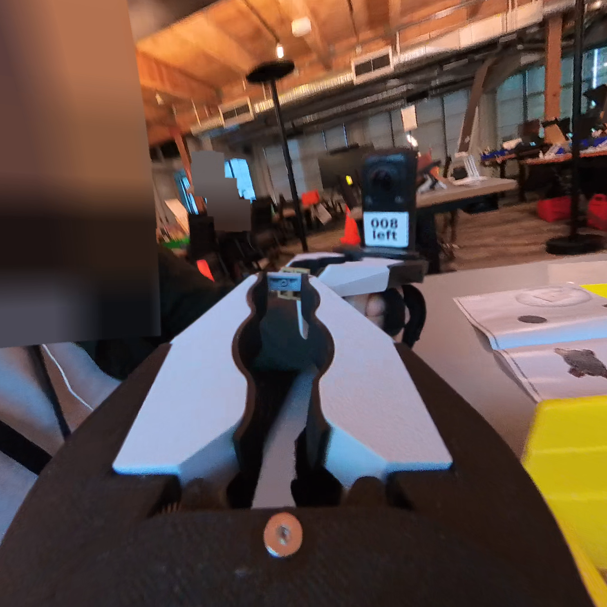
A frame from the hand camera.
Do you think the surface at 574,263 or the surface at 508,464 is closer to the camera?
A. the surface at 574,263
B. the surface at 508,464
B
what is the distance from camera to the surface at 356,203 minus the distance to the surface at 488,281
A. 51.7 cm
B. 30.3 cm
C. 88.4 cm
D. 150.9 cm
D
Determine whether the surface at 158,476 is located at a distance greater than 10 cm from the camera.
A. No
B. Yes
A
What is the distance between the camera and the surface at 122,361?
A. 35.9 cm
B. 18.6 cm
A
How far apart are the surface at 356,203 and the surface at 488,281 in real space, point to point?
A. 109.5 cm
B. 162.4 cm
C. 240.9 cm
B
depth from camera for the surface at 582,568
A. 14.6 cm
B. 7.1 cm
A
